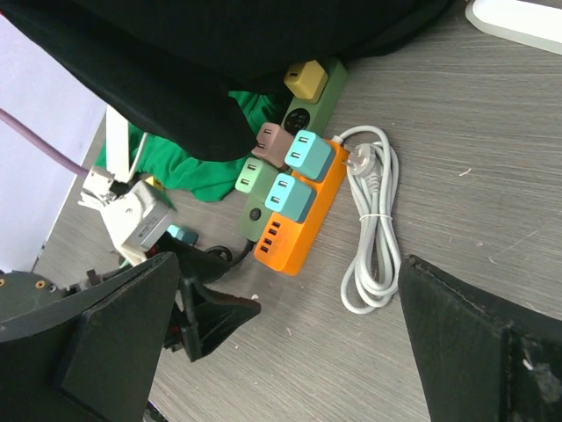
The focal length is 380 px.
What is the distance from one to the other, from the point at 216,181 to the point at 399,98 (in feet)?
0.852

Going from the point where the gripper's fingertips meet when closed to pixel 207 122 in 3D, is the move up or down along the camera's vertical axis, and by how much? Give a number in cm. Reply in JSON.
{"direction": "up", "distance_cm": 9.8}

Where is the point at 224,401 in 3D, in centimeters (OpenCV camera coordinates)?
(-6.6, 22.3, 44.2)

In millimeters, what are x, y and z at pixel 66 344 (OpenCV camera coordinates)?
(-44, 27, 78)

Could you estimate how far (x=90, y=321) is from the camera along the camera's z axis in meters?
0.087

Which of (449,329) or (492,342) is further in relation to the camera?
(449,329)

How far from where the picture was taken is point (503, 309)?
8.6 centimetres

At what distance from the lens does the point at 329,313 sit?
1.310ft

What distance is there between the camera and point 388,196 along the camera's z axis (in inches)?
15.10

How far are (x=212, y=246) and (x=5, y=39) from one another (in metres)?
0.645

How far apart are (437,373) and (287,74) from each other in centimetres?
38.7

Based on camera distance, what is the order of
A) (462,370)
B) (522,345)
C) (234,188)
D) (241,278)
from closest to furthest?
(522,345) < (462,370) < (241,278) < (234,188)

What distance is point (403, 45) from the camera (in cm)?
44.3

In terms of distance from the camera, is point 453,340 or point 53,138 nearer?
point 453,340

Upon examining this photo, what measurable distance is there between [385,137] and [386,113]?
0.047 m

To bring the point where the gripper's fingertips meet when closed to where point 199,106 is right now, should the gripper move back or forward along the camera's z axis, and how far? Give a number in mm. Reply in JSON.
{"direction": "forward", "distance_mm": 183}

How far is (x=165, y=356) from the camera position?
20.45 inches

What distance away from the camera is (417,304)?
125mm

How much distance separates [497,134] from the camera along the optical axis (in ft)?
1.164

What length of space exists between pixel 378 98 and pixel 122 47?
0.935ft

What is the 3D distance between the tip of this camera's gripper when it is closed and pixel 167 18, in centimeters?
22.0

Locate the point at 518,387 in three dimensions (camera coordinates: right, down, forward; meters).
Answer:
(0.044, 0.033, 0.069)

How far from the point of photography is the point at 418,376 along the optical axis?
0.332 metres

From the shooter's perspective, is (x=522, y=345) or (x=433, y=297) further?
(x=433, y=297)

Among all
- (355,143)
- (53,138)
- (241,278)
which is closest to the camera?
(355,143)

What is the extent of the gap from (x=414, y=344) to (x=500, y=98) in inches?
12.98

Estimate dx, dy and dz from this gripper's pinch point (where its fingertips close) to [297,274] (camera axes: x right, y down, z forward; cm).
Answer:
(1.7, 5.3, 28.8)
